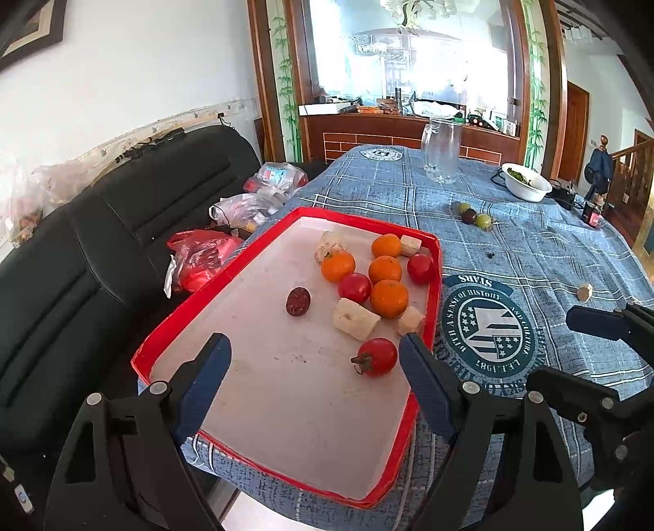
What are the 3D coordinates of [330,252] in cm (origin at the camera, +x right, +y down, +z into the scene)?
(1.7, -1.6, 26.4)

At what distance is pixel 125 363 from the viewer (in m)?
0.555

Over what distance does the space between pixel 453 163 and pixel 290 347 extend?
0.531 m

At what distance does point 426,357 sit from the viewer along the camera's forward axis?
0.087 m

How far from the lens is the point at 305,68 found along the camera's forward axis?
1.107 meters

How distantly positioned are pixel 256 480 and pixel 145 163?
3.417 feet

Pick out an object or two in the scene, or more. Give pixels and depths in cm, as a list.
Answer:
- black sofa (102, 229): 58.6 cm
- stem (363, 360): 16.5 cm
- red-rimmed white tray (261, 262): 29.0 cm
- dark red date (298, 301): 22.3 cm

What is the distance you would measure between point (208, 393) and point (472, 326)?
236 mm

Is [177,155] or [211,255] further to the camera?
[177,155]

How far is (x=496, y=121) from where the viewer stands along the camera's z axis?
0.861 m

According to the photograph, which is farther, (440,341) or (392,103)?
(392,103)

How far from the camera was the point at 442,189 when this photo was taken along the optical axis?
1.549 feet

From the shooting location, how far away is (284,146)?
154.6 centimetres

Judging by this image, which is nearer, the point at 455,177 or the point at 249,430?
the point at 249,430

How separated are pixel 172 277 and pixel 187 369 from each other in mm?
755

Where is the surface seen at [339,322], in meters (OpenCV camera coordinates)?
(0.021, 0.045, 0.203)

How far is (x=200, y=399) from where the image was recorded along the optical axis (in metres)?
0.073

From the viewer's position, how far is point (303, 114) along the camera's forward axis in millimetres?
1173
